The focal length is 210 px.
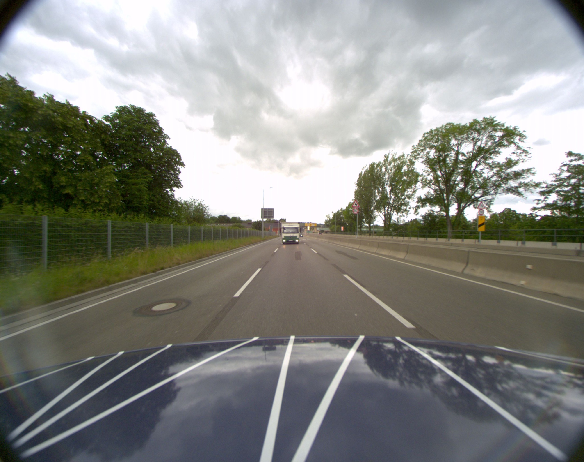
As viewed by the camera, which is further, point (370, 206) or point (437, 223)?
point (370, 206)

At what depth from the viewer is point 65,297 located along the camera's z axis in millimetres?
4993

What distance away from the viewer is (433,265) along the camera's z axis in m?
8.31

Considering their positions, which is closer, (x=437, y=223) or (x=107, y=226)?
(x=107, y=226)

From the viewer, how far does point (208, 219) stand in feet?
201

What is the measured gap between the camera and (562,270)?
4515mm

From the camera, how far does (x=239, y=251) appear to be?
756 inches

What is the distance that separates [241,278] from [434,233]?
135 feet

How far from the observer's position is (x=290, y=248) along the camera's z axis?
21.3 meters

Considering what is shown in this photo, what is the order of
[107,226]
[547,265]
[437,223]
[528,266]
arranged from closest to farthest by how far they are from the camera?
[547,265]
[528,266]
[107,226]
[437,223]

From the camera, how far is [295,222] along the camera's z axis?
30837 millimetres

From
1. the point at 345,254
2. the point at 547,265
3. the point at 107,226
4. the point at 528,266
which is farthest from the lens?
the point at 345,254

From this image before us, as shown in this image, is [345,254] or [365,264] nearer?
[365,264]

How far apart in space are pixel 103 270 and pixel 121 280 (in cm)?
99

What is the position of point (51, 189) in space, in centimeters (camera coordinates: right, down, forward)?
(-1734, -314, 1472)

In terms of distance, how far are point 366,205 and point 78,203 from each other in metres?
48.6

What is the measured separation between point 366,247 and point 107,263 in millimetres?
15658

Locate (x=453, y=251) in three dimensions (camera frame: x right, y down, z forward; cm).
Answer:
(590, 68, 755)

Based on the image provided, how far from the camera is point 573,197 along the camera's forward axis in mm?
17229

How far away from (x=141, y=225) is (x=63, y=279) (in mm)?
7767

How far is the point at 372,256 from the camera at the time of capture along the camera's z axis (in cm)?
1250

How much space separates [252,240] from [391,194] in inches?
1303

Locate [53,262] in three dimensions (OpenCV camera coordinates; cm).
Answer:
(-978, 117, 835)
